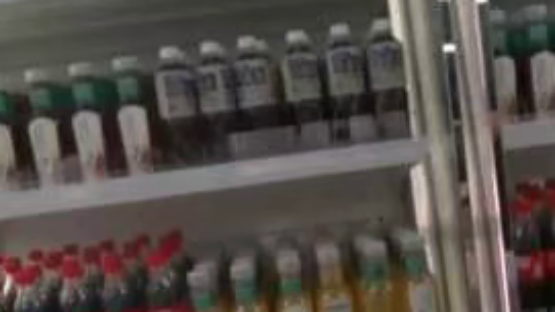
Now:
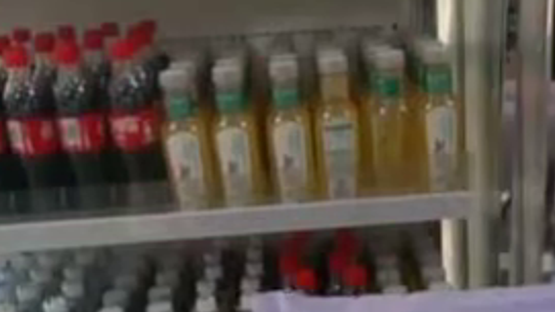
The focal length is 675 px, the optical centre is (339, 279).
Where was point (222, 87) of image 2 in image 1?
[238, 281]
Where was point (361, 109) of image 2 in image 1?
[354, 290]
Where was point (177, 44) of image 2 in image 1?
[199, 248]
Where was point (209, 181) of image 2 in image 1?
out of view
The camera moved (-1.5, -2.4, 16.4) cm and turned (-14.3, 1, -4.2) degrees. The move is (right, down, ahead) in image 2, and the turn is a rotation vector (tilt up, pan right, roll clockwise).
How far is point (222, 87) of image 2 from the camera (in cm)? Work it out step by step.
In image 1: (238, 281)
Lens distortion: small
Corrected for the turn = (238, 281) rotated by (14.3, -1, 4.2) degrees = (229, 101)
Parallax in y = 101 - 87 = 14 px
Pixels from centre = 101 - 279 = -178 px
Depth = (focal length · move down - pixels from centre · move ahead) / parallax = (675 · (-2.4) - (-178) · 16.4) / 14 = (-1620 - (-2919.2)) / 14 = 1299.2 / 14 = 92.8 cm
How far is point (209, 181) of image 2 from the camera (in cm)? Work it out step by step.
In image 1: out of view, so can't triangulate
Depth ≈ 96.7 cm
